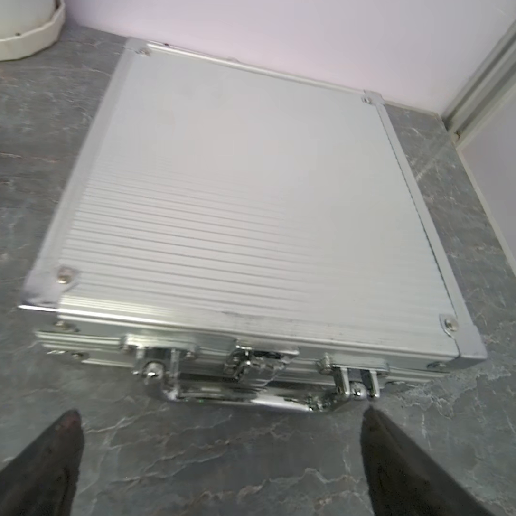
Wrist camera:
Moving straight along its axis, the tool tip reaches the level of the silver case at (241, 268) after 6.9 centimeters.
